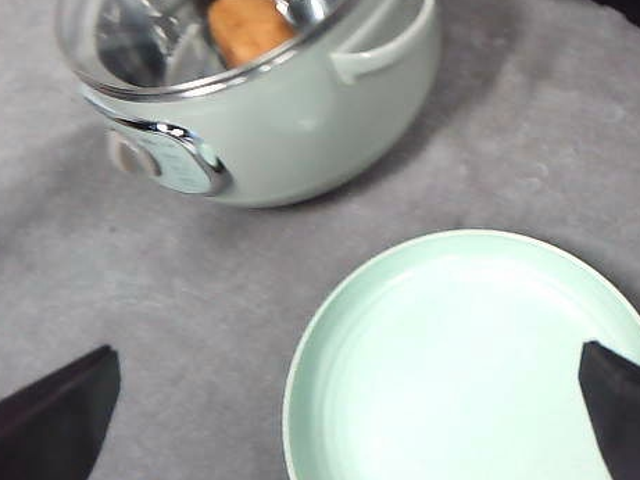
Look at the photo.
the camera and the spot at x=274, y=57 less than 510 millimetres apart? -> yes
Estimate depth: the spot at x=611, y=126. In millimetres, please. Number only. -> 401
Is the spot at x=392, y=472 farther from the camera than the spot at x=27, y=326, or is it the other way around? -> spot at x=27, y=326
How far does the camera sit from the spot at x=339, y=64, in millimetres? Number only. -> 347
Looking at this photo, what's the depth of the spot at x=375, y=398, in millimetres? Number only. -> 365
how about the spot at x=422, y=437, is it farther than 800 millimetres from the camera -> no
